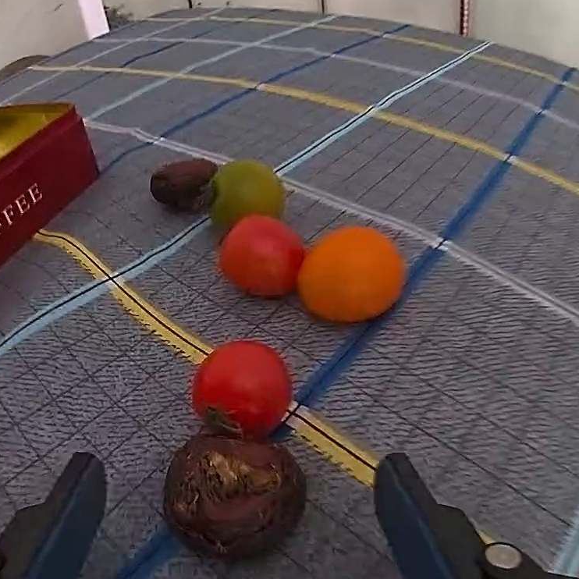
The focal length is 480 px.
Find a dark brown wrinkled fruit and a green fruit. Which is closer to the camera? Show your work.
Dark brown wrinkled fruit: pixel (235, 496), depth ≈ 12.0 cm
Green fruit: pixel (243, 186), depth ≈ 20.1 cm
Depths: 12.0 < 20.1
Closer to the camera: dark brown wrinkled fruit
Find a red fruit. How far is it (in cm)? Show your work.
Location: (261, 253)
Edge pixels: (251, 293), (271, 217)
Span in pixels = √((271 - 251)² + (293 - 217)²) = 79 px
True span ≈ 3.1 cm
Depth = focal length × true span / span in pixels = 480 × 3.1 / 79 = 18.8 cm
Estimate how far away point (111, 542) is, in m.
0.135
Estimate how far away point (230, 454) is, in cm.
12.7
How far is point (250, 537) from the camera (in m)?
0.117
